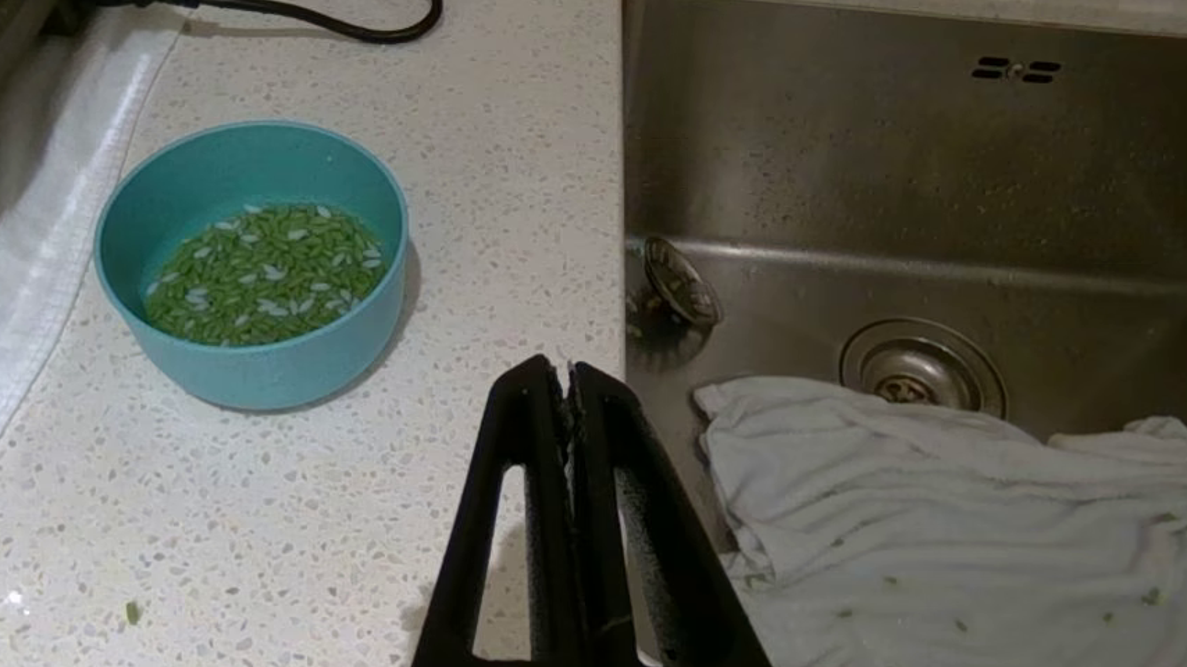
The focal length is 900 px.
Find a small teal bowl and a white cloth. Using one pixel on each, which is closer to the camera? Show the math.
Small teal bowl: at (242, 166), depth ≈ 36.2 cm
White cloth: at (970, 557), depth ≈ 55.4 cm
Compare the depths: 36.2 < 55.4
Closer: small teal bowl
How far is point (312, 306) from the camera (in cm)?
35.3
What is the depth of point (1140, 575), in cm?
55.5
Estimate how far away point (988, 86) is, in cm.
53.3
